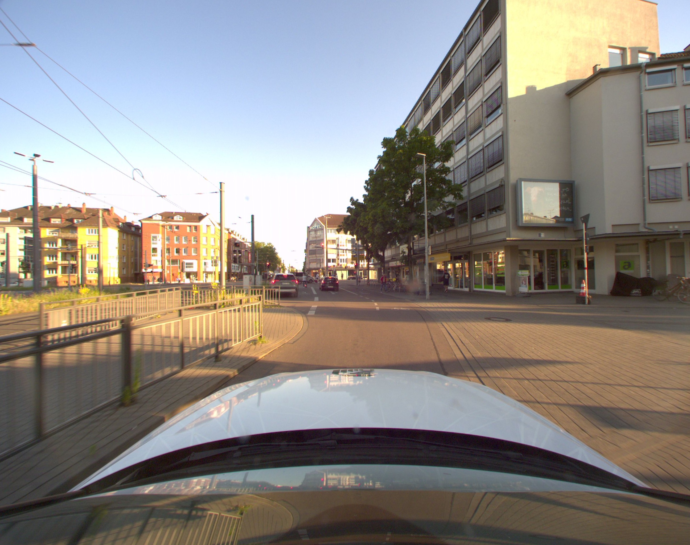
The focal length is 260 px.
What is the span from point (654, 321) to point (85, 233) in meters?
95.5

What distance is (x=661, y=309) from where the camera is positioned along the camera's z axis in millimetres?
10238

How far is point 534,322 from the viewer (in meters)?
7.79

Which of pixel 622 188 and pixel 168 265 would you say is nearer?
pixel 622 188

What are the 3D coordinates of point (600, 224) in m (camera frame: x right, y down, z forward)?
(14.37, -2.63, 14.79)

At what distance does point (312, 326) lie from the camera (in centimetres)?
716

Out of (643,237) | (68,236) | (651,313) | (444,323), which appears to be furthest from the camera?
(68,236)

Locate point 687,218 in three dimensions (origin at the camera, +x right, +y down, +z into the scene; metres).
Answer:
(17.93, -2.74, 13.70)

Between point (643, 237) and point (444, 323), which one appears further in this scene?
point (643, 237)

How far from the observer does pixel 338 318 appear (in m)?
8.56

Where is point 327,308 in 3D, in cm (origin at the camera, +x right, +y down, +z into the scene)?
(-98, 163, 1137)

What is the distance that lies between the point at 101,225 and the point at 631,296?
93.8m

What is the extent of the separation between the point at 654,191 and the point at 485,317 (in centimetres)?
1433

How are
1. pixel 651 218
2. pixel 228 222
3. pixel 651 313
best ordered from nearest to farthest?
pixel 651 313 < pixel 651 218 < pixel 228 222

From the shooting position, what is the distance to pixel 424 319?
8214 millimetres

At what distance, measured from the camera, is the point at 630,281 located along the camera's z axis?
13520mm

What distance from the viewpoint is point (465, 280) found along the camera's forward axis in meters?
24.8

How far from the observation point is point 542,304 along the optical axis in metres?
11.9

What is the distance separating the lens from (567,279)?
16.7m

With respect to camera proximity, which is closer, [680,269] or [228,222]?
[680,269]

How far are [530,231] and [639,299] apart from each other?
5785 mm

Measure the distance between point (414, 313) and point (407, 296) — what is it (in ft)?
28.7

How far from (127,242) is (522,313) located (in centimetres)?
9632
